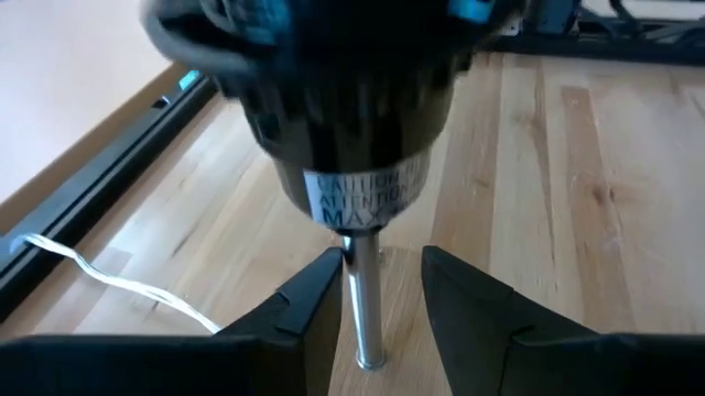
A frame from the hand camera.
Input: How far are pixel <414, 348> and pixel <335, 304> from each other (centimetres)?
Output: roughly 15.2 cm
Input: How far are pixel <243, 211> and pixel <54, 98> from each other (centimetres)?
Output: roughly 39.6 cm
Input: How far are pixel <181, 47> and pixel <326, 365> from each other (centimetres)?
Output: roughly 6.8 cm
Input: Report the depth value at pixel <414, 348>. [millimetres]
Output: Approximately 214 mm.
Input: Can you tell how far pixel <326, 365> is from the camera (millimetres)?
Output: Roughly 76 mm from the viewpoint.
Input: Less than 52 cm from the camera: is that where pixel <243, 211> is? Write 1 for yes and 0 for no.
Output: 1
